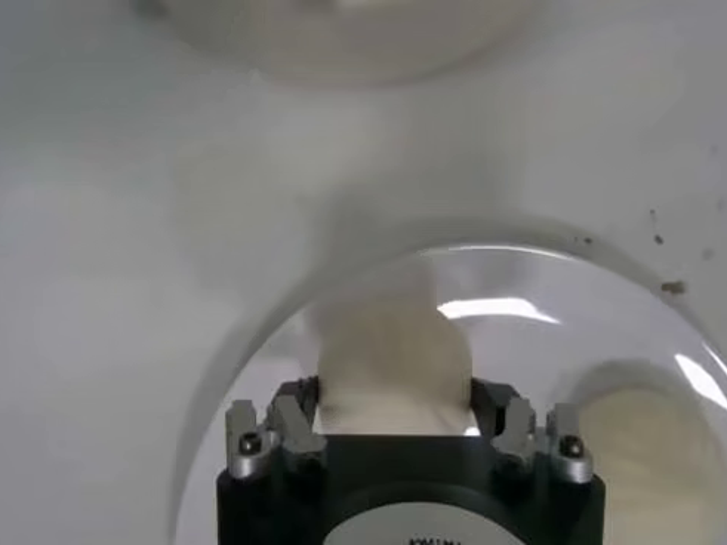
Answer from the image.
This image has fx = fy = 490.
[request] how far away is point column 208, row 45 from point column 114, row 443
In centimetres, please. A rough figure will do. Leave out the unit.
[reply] 24
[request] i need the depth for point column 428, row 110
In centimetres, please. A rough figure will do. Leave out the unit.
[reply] 30
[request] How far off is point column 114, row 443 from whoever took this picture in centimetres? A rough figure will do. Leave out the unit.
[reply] 26
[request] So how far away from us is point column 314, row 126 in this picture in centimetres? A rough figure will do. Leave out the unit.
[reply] 30
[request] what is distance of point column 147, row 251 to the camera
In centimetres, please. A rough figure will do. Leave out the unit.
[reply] 28
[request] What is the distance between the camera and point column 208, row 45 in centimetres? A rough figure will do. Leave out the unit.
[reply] 30
